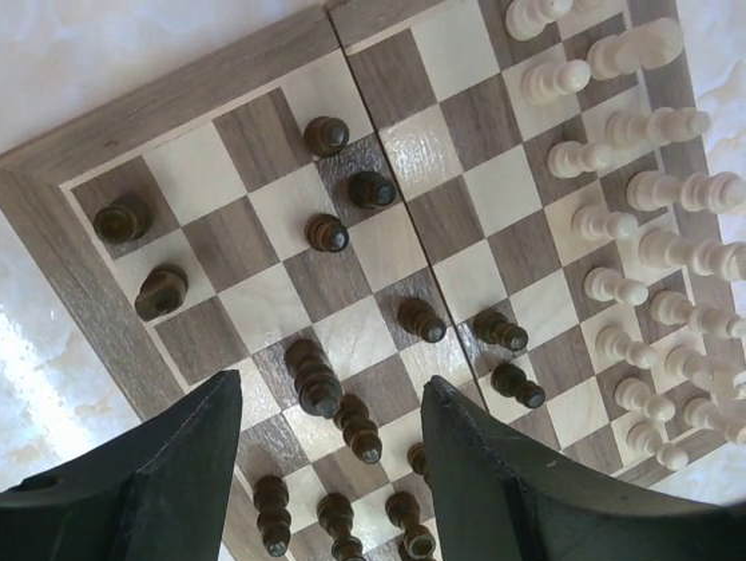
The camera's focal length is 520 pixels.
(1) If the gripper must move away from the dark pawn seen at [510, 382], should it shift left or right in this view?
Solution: Left
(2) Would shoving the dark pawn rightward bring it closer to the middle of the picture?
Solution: No
